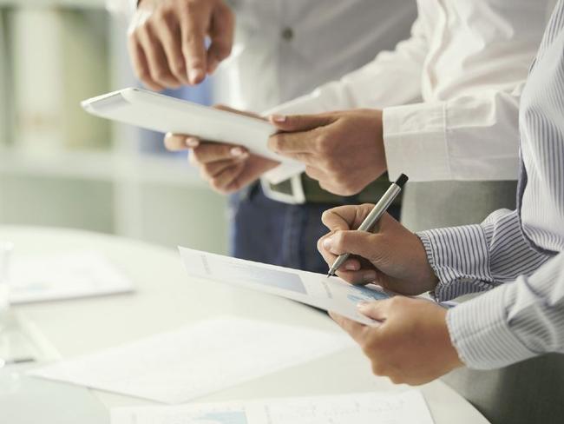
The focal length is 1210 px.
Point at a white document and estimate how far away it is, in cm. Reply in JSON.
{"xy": [197, 358], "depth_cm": 121.3}
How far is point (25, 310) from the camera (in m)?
1.374
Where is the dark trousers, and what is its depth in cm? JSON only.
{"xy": [279, 230], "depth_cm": 161.0}
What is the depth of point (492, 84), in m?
1.189
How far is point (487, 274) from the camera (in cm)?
105.4
